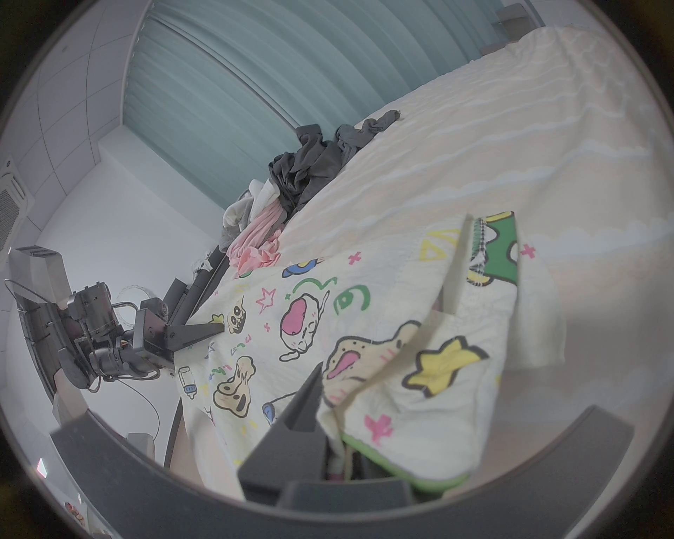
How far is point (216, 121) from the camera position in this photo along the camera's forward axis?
1.169m

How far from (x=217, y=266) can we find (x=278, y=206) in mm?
2089

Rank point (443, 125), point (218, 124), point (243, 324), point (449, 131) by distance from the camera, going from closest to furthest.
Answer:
point (243, 324)
point (449, 131)
point (443, 125)
point (218, 124)

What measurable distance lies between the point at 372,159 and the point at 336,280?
321 millimetres

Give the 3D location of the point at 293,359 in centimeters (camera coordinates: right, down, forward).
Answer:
(-2.8, 5.8, 10.9)

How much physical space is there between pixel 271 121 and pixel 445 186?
5.287 ft

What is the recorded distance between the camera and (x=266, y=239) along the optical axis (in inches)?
17.22

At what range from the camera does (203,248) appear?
203.0 cm

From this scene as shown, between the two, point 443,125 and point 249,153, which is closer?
point 443,125

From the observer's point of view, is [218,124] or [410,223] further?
[218,124]

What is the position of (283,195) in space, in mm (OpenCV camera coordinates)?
(-143, -199, 456)

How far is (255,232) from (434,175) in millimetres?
393

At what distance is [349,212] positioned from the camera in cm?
24.9

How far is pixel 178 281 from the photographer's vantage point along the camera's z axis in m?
1.688

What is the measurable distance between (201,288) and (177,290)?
292 millimetres

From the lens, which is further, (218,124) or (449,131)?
(218,124)

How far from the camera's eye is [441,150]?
18.0 cm

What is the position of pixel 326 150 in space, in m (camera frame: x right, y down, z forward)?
(-0.024, -0.286, 0.386)

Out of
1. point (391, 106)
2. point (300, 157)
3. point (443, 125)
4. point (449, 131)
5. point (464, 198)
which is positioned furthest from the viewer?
point (391, 106)

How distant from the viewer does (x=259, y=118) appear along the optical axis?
1.129 meters

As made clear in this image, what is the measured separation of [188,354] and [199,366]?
0.92 inches

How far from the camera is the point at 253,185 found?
1.464ft

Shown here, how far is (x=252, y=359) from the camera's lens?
13.0 cm
